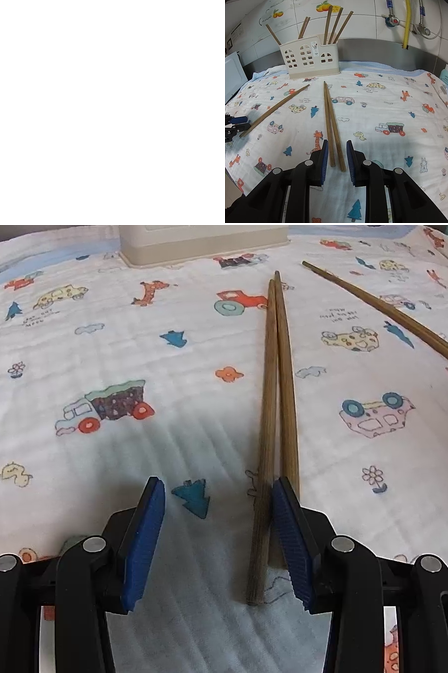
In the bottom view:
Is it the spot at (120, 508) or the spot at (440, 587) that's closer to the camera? The spot at (440, 587).
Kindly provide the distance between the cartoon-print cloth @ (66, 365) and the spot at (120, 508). 0.102 m.
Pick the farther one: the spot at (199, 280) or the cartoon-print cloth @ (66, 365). The spot at (199, 280).
